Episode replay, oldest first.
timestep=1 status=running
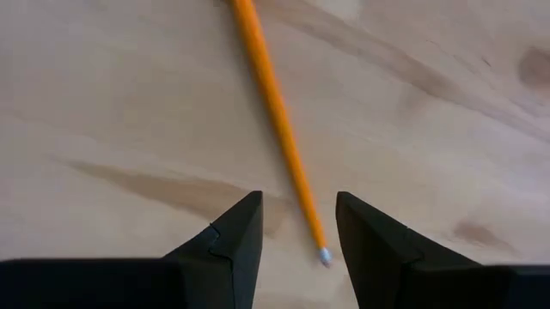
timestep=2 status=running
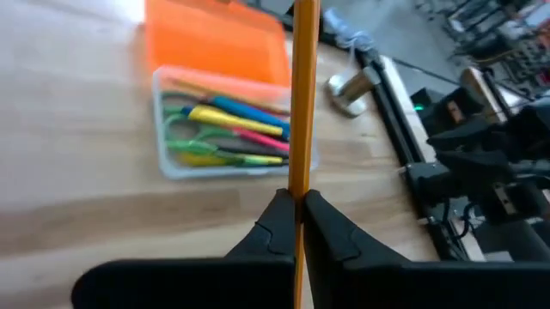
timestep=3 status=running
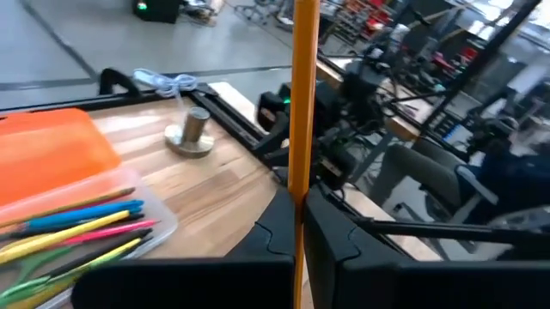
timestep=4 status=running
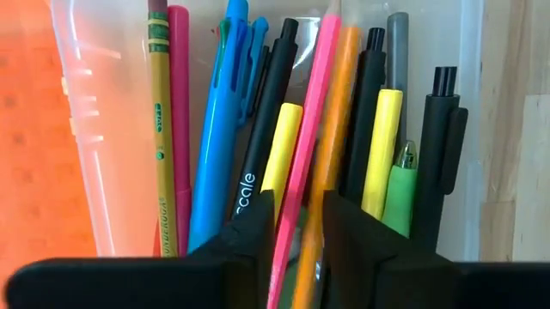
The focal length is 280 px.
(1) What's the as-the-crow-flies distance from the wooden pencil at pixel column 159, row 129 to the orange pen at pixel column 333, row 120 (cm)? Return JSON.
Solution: {"result_cm": 6.9}
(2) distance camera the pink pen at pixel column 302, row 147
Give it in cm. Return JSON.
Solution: {"result_cm": 10.7}
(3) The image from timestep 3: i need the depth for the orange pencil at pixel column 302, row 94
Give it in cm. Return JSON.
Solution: {"result_cm": 8.7}
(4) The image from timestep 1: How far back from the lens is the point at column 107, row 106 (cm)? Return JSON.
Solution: {"result_cm": 12.2}
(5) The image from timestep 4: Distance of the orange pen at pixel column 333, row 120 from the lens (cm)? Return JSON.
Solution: {"result_cm": 10.9}
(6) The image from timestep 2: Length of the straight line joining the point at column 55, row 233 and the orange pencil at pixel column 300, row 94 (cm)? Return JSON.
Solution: {"result_cm": 25.6}
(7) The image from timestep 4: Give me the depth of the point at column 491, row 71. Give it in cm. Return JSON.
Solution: {"result_cm": 12.3}
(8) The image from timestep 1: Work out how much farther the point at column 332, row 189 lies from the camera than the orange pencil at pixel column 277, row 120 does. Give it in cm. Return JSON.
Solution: {"result_cm": 3.3}
